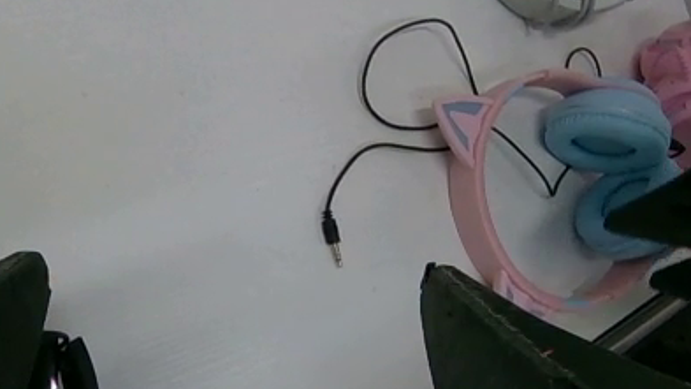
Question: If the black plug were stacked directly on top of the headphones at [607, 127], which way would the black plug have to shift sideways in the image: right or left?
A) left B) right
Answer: B) right

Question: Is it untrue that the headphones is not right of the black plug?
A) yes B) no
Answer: A) yes

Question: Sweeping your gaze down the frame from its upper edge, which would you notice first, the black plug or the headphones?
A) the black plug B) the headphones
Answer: B) the headphones

